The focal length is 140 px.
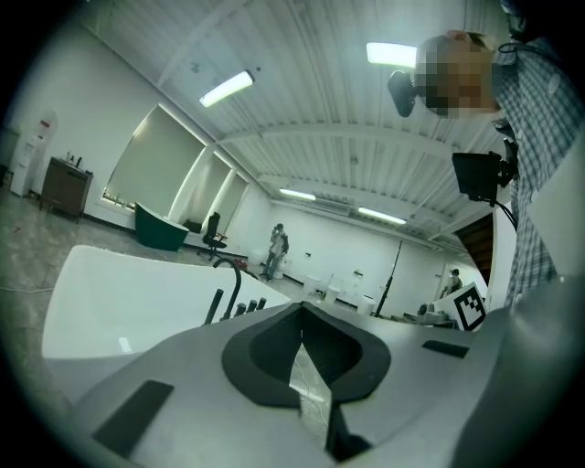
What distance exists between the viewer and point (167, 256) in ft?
7.361

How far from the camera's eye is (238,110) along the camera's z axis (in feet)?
6.738

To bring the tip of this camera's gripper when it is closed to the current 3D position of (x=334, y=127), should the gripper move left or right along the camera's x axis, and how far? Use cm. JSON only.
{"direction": "right", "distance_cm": 59.0}

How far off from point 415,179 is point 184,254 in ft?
17.678

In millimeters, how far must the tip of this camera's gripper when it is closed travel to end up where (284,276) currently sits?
5455

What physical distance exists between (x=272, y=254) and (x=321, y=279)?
210.5 centimetres

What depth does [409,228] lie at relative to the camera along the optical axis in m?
3.896

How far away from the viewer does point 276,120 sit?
2190 millimetres

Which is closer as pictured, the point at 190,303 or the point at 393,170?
the point at 190,303

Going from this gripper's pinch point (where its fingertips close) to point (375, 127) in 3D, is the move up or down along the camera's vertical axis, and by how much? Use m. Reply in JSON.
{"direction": "up", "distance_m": 1.632}

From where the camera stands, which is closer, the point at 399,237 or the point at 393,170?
the point at 393,170

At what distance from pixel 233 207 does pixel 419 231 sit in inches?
259.15

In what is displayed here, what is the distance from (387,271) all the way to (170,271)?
5.346 meters

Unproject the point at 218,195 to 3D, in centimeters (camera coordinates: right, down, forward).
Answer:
(-254.9, -124.8, 408.1)

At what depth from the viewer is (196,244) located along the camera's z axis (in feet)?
11.901

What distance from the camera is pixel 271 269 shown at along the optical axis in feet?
13.166

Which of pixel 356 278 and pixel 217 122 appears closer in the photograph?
pixel 217 122

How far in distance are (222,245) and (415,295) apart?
21.250 feet

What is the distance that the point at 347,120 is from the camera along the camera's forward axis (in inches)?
67.31

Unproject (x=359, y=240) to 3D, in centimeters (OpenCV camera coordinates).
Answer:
(227.3, 27.2, 468.3)

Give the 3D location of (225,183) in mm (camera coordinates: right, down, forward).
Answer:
(-2345, -1661, 4143)

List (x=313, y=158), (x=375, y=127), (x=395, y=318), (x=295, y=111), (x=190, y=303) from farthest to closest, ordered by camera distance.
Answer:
1. (x=395, y=318)
2. (x=313, y=158)
3. (x=295, y=111)
4. (x=375, y=127)
5. (x=190, y=303)

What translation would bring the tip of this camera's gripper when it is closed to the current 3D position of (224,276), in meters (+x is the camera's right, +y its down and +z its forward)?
(-0.827, 0.442, 1.329)

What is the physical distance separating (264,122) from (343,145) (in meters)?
1.637

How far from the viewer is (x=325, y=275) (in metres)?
4.819

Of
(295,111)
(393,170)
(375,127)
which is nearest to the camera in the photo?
(375,127)

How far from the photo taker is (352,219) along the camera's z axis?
4568 mm
